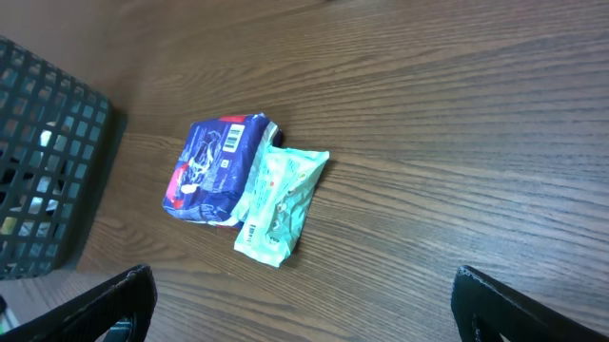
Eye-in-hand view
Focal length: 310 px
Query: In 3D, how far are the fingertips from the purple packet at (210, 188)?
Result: 26.2 cm.
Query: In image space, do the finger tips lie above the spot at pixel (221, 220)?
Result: No.
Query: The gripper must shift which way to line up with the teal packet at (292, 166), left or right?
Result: Left.
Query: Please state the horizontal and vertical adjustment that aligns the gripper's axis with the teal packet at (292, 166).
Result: 1.1 cm left; 5.9 cm down.
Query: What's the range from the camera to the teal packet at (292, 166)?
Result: 31.9 cm.
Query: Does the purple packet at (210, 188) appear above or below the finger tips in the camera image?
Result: Above.
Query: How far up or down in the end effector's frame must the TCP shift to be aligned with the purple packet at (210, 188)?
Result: 8.7 cm down.
